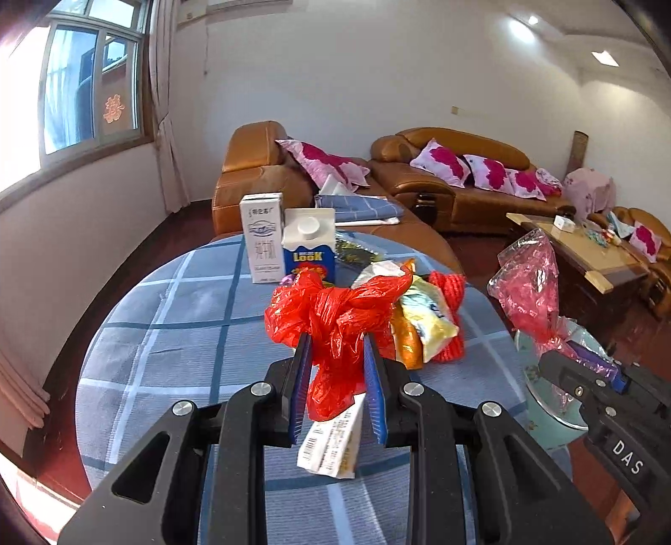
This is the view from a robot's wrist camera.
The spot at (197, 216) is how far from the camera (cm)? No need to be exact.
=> 217 centimetres
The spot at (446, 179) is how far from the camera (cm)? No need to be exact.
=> 188 centimetres
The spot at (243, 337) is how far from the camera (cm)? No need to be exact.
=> 29 centimetres
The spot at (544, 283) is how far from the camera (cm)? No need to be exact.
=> 11 centimetres
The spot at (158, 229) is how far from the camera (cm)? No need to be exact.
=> 187 centimetres
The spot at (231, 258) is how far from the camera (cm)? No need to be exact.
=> 44 centimetres
